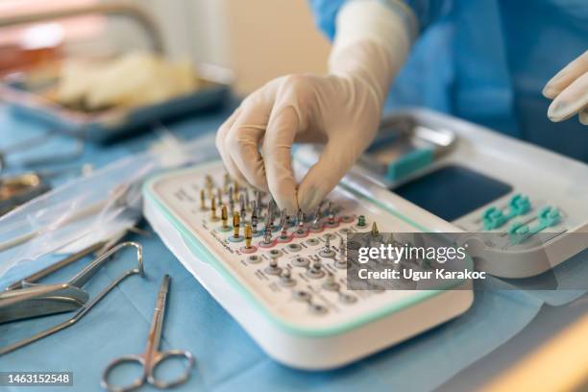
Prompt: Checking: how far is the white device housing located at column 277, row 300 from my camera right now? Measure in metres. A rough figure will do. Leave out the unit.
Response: 0.45

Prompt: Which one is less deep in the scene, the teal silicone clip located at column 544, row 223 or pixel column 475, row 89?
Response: teal silicone clip located at column 544, row 223

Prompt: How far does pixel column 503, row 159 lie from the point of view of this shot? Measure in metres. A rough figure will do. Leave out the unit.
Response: 0.61

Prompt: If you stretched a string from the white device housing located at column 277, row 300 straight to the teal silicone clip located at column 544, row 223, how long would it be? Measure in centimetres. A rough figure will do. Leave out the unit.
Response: 18

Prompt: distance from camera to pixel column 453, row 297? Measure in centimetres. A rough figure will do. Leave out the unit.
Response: 46

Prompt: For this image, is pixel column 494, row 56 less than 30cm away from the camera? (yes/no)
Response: No.

